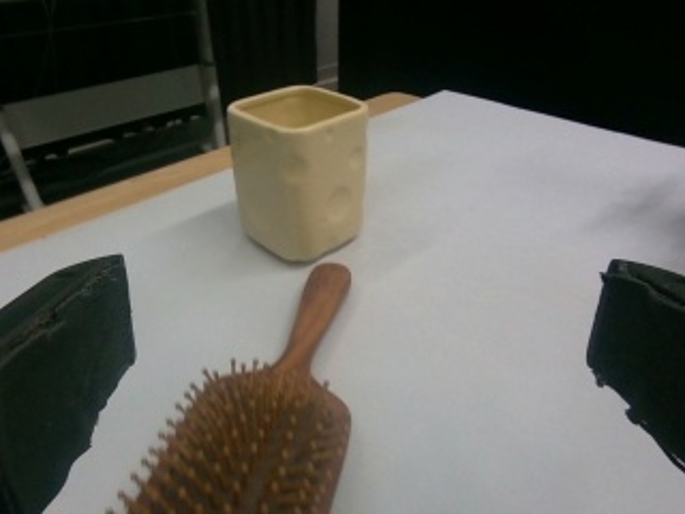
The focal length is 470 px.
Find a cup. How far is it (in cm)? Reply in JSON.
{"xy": [322, 195], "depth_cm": 33.3}
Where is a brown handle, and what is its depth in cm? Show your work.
Pixel: (328, 283)
Edges: (299, 312), (329, 327)
Span in pixels = sqrt((329 - 299)**2 + (327 - 312)**2) = 34 px
Actual span ~ 2.2 cm
Distance = focal length * actual span / span in pixels = 470 * 2.2 / 34 = 30.4 cm
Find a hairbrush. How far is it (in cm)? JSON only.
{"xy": [249, 457], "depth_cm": 20.3}
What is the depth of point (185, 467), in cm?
19.5
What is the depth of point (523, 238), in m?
0.39
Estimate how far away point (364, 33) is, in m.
1.19
